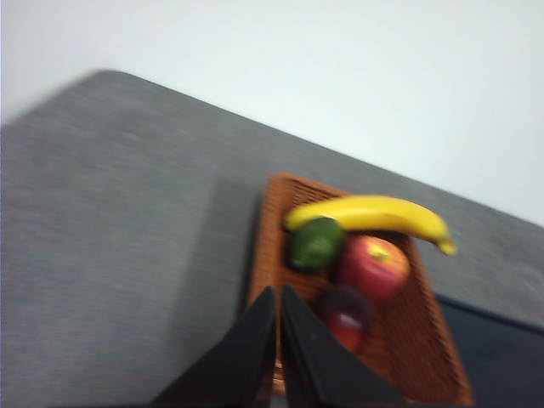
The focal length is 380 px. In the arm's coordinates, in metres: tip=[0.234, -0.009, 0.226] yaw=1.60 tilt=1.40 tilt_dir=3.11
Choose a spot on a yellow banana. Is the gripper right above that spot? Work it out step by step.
Yellow banana: pixel (354, 212)
Going straight down, the gripper lands: below the image
Error right in the image: about 0.142 m
Error up in the image: about 0.312 m
Image right, in the arm's axes = (cos(yaw), sin(yaw)) = (cos(1.60), sin(1.60)) = (-0.029, 1.000)
Image up, in the arm's axes = (-sin(yaw), cos(yaw)) = (-1.000, -0.029)
Move = error right * image right + error up * image up = 0.142 * (-0.029, 1.000) + 0.312 * (-1.000, -0.029) = (-0.316, 0.133) m
Goal = tip + move = (0.234, -0.009) + (-0.316, 0.133) = (-0.082, 0.124) m
Distance to move = sqrt((-0.316)^2 + 0.133^2) = 0.343 m
Lined up (within 0.02 m)? 0.343 >= 0.02, so no
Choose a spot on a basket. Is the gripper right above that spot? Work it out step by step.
Basket: pixel (409, 348)
Going straight down, the gripper lands: below the image
Error right in the image: about 0.198 m
Error up in the image: about 0.164 m
Image right, in the arm's axes = (cos(yaw), sin(yaw)) = (cos(1.60), sin(1.60)) = (-0.029, 1.000)
Image up, in the arm's axes = (-sin(yaw), cos(yaw)) = (-1.000, -0.029)
Move = error right * image right + error up * image up = 0.198 * (-0.029, 1.000) + 0.164 * (-1.000, -0.029) = (-0.170, 0.193) m
Goal = tip + move = (0.234, -0.009) + (-0.170, 0.193) = (0.064, 0.184) m
Distance to move = sqrt((-0.170)^2 + 0.193^2) = 0.257 m
Lined up (within 0.02 m)? 0.257 >= 0.02, so no
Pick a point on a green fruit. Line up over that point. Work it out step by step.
Green fruit: pixel (316, 242)
Going straight down, the gripper lands: below the image
Error right in the image: about 0.092 m
Error up in the image: about 0.243 m
Image right, in the arm's axes = (cos(yaw), sin(yaw)) = (cos(1.60), sin(1.60)) = (-0.029, 1.000)
Image up, in the arm's axes = (-sin(yaw), cos(yaw)) = (-1.000, -0.029)
Move = error right * image right + error up * image up = 0.092 * (-0.029, 1.000) + 0.243 * (-1.000, -0.029) = (-0.246, 0.085) m
Goal = tip + move = (0.234, -0.009) + (-0.246, 0.085) = (-0.012, 0.076) m
Distance to move = sqrt((-0.246)^2 + 0.085^2) = 0.260 m
Lined up to begin with (within 0.02 m)? 0.260 >= 0.02, so no
